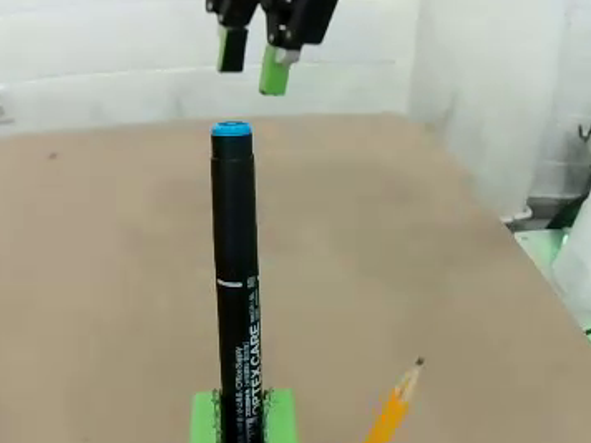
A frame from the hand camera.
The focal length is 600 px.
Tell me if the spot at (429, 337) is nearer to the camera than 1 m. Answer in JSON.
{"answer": true}
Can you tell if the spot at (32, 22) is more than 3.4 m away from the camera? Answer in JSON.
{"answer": false}
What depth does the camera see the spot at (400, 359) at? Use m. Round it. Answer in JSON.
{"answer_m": 0.42}
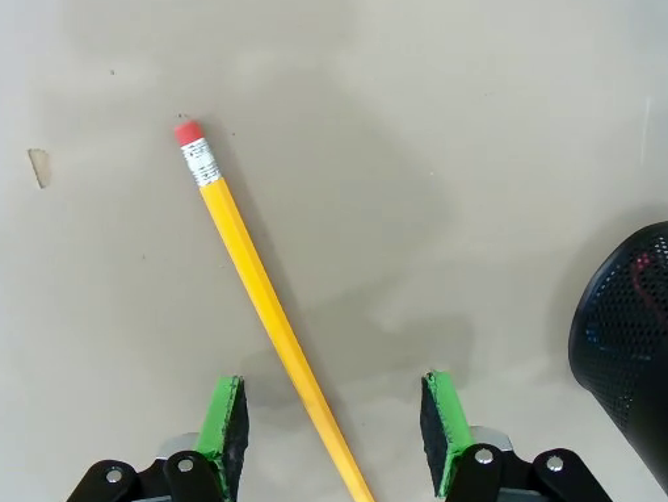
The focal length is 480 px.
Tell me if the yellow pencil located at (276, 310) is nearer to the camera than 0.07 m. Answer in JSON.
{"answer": false}
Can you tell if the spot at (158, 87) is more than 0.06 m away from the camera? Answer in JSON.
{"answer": true}
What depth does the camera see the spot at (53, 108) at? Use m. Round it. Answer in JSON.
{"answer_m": 0.12}
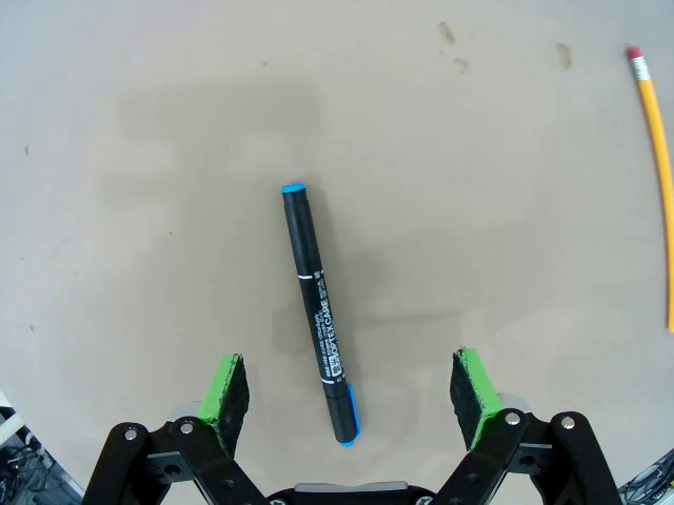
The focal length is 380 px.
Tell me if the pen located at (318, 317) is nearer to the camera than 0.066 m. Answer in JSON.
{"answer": false}
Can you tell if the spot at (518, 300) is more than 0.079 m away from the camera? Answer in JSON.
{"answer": true}
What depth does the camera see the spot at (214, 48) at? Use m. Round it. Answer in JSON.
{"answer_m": 0.12}
